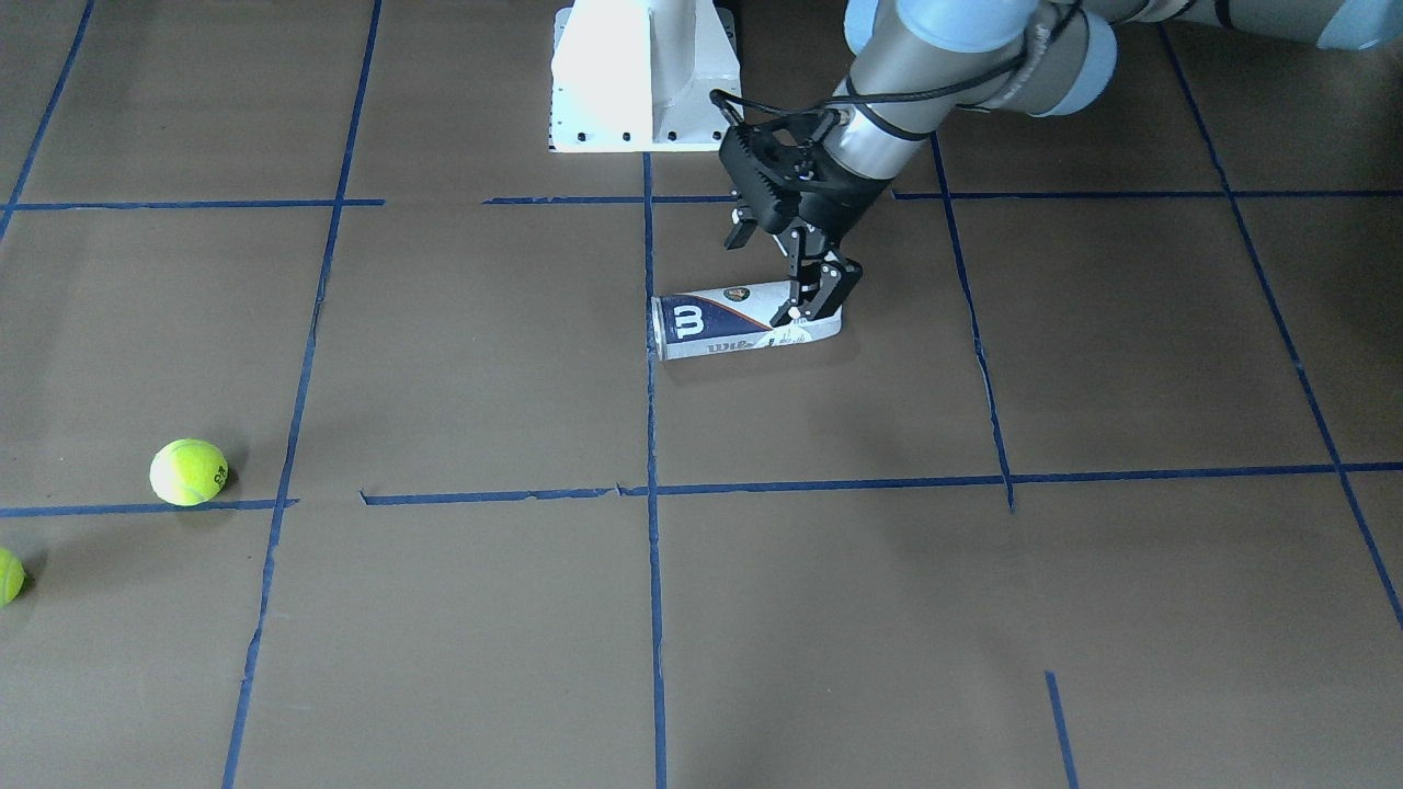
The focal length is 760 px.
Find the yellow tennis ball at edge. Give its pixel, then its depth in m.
(12, 572), 0.740 m
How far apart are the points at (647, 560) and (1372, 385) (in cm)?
91.0
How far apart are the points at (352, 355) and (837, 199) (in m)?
0.606
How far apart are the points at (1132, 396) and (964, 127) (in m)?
0.437
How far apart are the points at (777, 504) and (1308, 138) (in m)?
0.970
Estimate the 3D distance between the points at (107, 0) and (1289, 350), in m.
1.675
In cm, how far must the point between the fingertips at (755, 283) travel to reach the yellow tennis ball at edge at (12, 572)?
77.6
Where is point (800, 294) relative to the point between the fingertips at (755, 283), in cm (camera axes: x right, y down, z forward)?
3.4, 1.9, -6.2
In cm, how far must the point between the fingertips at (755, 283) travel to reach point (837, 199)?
14.8
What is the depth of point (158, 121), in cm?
101.0
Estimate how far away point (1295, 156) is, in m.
1.075
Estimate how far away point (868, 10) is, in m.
0.640
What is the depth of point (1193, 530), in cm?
84.6
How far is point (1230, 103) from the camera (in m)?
1.118
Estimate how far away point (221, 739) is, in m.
0.717
